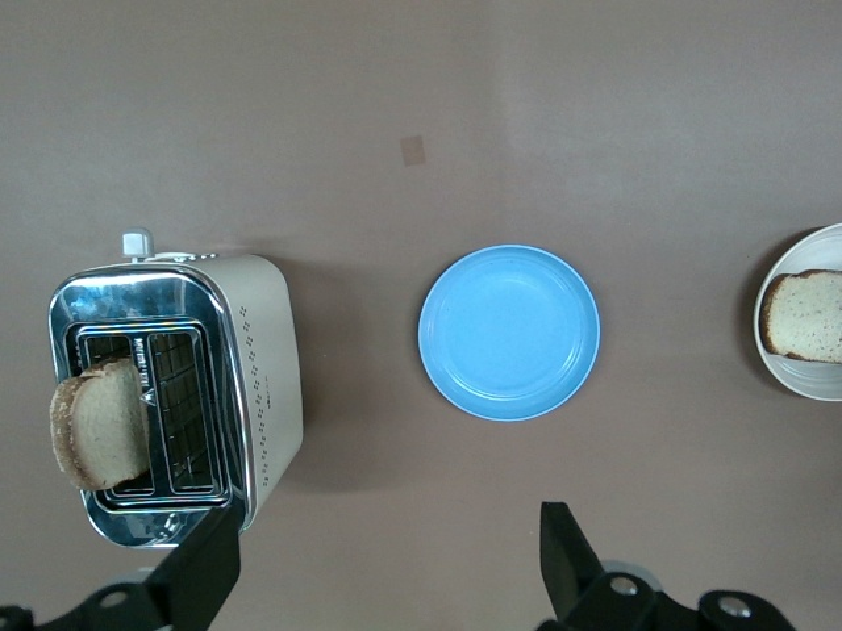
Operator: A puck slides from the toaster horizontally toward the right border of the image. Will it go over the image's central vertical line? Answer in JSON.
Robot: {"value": "yes"}
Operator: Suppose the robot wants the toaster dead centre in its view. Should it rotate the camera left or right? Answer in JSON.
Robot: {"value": "left"}
